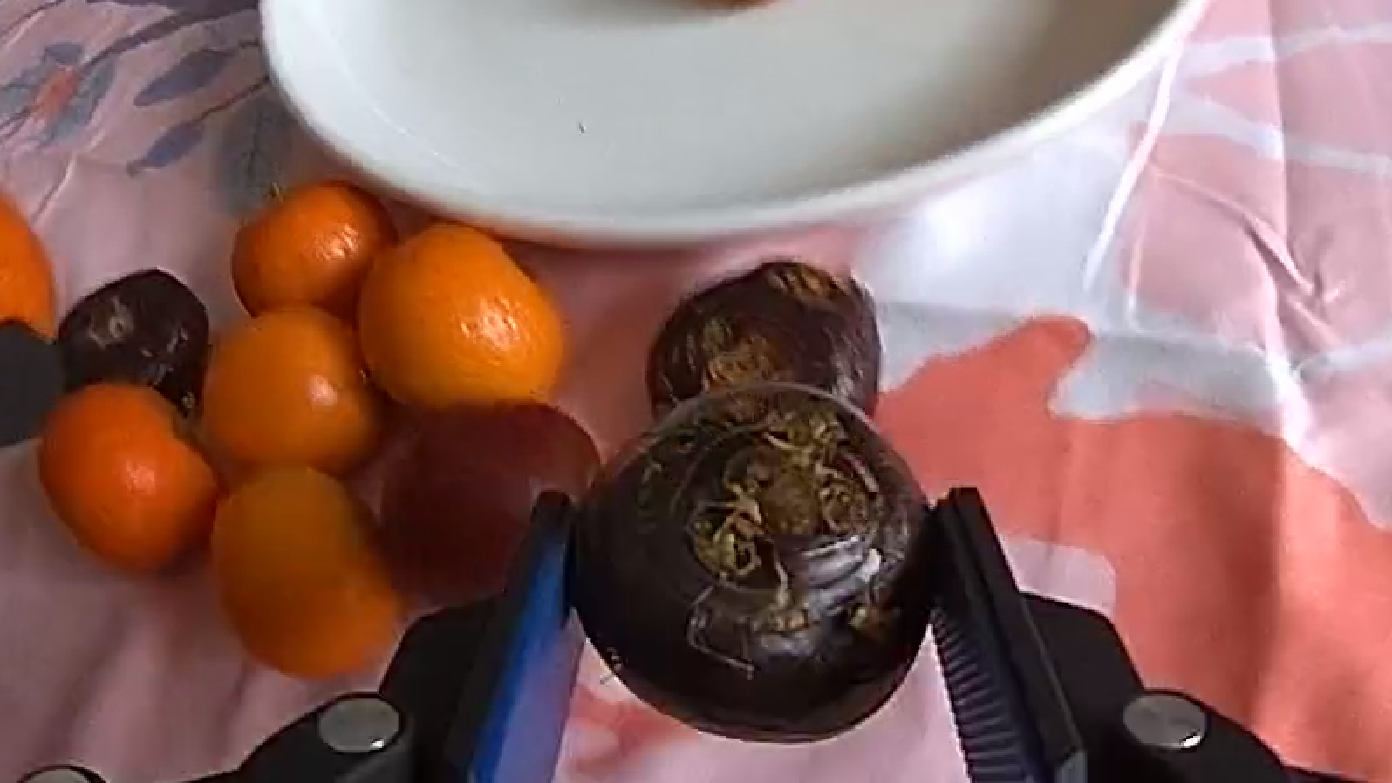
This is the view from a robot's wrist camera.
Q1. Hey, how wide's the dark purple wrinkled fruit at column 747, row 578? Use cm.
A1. ~3.5 cm

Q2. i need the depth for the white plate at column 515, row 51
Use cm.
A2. ~26.3 cm

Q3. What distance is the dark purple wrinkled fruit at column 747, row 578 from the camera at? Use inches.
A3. ~4.0 in

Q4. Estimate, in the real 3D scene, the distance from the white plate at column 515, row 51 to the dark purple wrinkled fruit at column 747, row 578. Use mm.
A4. ~192 mm

